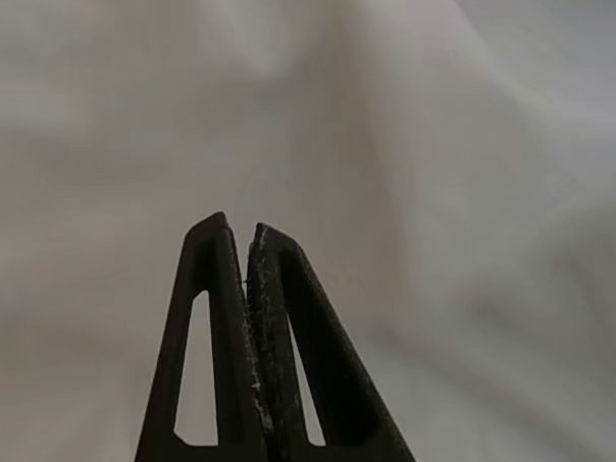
(1) Estimate depth: point (x=94, y=449). [cm] A rough figure will do. Answer in a sentence.
Solution: It's about 28 centimeters away.
(2) Estimate depth: point (x=392, y=154). [cm] A rough figure will do. Answer in a sentence.
Solution: It's about 20 centimeters away.
(3) Estimate depth: point (x=174, y=9). [cm] A rough figure will do. Answer in a sentence.
Solution: It's about 20 centimeters away.
(4) Estimate depth: point (x=471, y=406). [cm] A rough figure will do. Answer in a sentence.
Solution: It's about 28 centimeters away.
